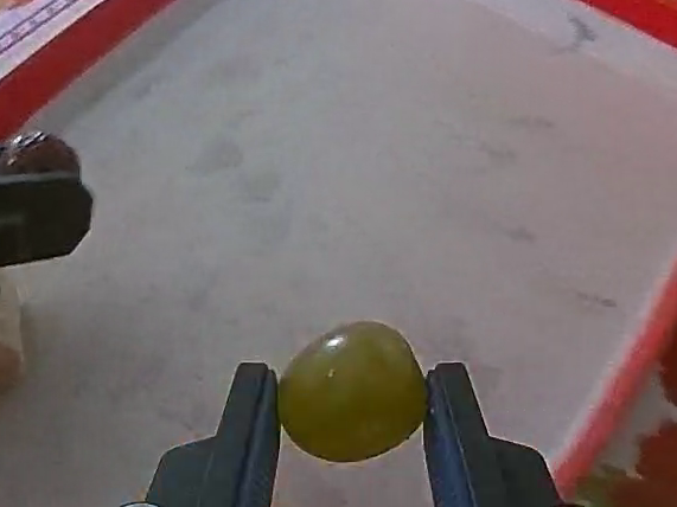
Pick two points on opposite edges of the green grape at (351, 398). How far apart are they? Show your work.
Actual span ≈ 2.1 cm
Opposite edges: (322, 338), (379, 453)
Span in pixels = √((379 − 322)² + (453 − 338)²) = 128 px
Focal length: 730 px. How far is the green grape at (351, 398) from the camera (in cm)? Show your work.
Distance = focal length × actual span ÷ span in pixels = 730 × 2.1 ÷ 128 = 12.0 cm
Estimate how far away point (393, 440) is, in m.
0.112
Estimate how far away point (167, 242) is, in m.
0.206
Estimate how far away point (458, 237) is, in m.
0.200
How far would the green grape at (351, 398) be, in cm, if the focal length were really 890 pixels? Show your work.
Distance = focal length × actual span ÷ span in pixels = 890 × 2.1 ÷ 128 = 14.6 cm
